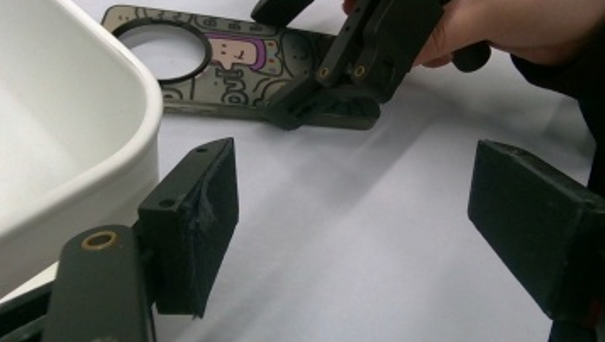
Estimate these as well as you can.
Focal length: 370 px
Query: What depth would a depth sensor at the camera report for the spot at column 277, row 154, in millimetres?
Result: Around 201 millimeters
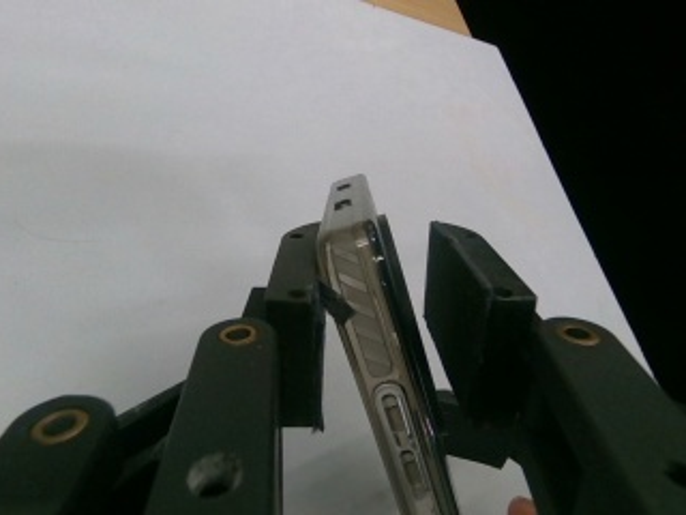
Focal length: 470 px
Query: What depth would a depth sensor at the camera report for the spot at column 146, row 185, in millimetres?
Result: Around 203 millimeters
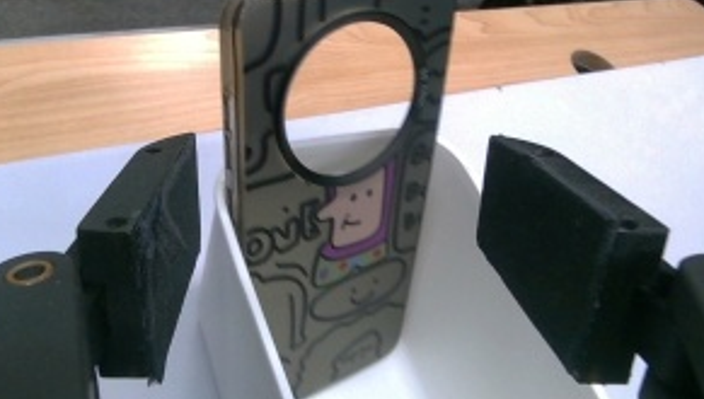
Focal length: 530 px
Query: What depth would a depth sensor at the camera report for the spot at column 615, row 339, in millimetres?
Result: Around 83 millimeters
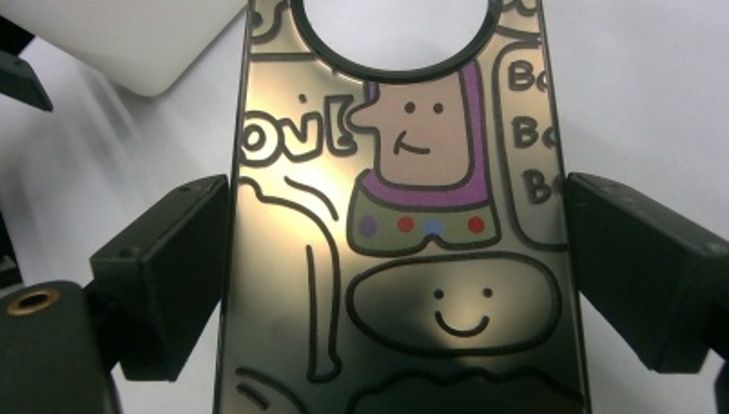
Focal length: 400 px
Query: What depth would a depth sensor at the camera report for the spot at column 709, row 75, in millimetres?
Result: Around 142 millimeters
